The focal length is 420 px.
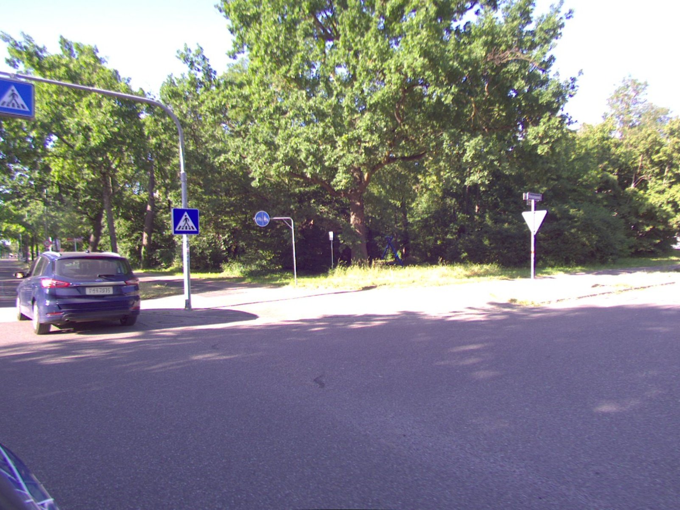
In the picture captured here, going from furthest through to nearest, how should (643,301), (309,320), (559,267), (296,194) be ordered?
(559,267) > (296,194) > (643,301) > (309,320)

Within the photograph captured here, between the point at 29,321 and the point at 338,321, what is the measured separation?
717 cm

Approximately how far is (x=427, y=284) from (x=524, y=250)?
45.3 feet

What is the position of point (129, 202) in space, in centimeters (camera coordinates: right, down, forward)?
(-2079, -501, 4220)

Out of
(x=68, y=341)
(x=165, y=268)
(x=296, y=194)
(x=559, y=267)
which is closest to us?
(x=68, y=341)

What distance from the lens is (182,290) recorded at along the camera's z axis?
1886cm

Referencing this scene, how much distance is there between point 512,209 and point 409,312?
24683mm

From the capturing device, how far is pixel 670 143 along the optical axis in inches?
1393

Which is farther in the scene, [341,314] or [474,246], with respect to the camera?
[474,246]

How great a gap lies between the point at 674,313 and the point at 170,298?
15379mm

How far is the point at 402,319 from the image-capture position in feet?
33.7

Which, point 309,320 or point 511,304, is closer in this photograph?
point 309,320

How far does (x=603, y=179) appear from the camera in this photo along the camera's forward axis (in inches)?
1267

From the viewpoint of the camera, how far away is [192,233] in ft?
41.0

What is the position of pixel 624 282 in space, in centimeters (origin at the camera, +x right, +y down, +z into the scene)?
(1187, 113, 1754)

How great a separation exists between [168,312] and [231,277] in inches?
544

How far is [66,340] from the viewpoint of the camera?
7.95 metres

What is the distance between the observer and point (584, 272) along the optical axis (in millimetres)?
23812

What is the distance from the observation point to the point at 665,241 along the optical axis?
38551 millimetres

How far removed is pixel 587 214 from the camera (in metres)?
27.9

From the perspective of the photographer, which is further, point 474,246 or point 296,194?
point 474,246

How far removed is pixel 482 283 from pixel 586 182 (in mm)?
21120

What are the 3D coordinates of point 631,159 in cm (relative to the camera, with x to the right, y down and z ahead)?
(2492, -790, 3579)
